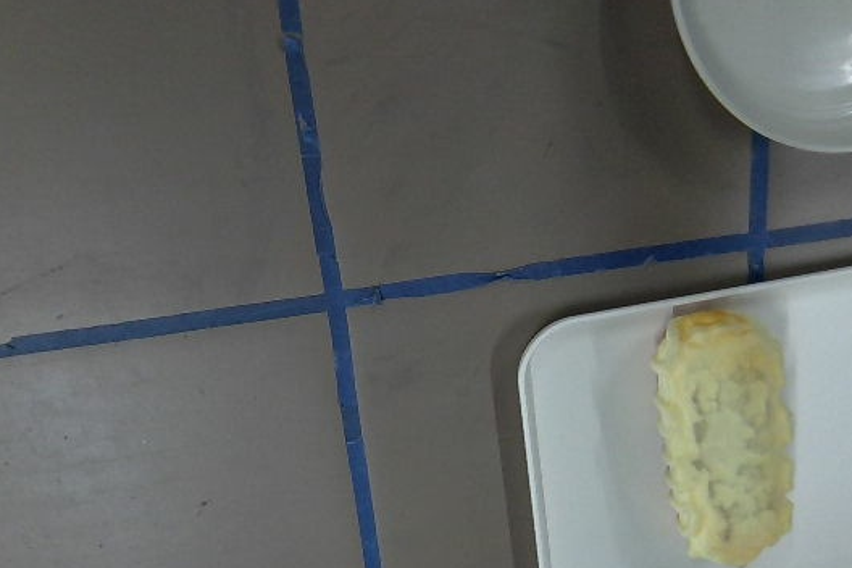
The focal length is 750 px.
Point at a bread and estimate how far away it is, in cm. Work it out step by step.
Position in the image: (725, 425)
Edge pixels: (665, 446), (792, 429)
Size in the image = √((792 - 665)² + (446 - 429)²) = 128 px
True size ≈ 6.8 cm
Distance = focal length · true size / size in the image = 750 · 6.8 / 128 = 39.8 cm
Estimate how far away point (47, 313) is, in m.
0.40
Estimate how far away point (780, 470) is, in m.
0.42
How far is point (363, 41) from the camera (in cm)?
36.8
